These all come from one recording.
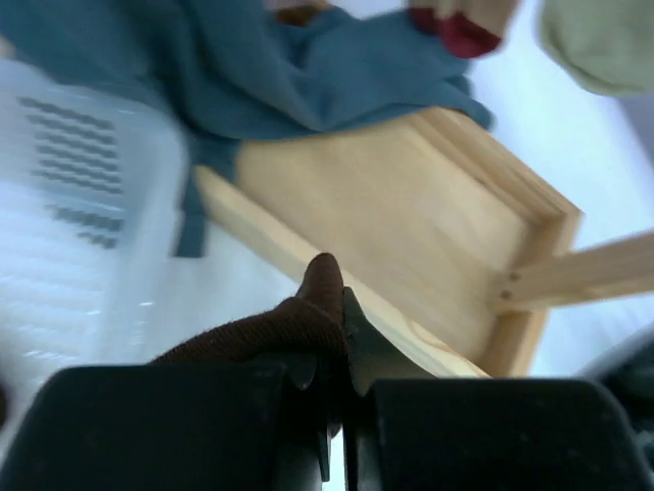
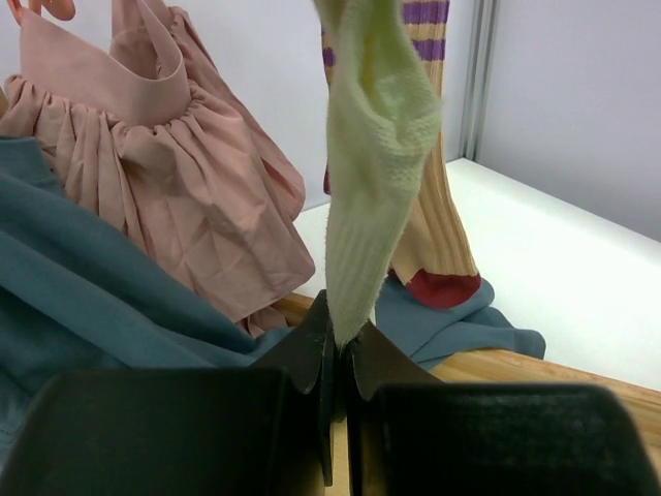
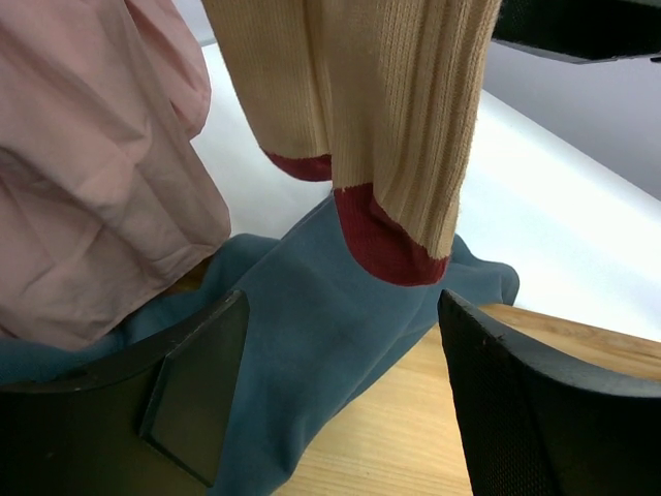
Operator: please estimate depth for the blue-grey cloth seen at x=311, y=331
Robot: around 211 millimetres
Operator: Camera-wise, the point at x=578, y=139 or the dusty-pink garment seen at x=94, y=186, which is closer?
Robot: the dusty-pink garment seen at x=94, y=186
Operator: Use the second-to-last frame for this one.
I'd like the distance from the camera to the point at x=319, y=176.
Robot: around 695 millimetres
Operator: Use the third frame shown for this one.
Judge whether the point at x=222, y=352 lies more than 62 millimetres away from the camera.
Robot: yes
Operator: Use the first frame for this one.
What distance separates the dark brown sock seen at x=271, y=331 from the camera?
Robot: around 89 millimetres
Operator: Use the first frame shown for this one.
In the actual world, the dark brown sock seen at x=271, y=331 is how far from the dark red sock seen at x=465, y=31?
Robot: around 386 millimetres
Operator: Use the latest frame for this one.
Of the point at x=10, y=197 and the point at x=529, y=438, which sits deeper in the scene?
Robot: the point at x=10, y=197
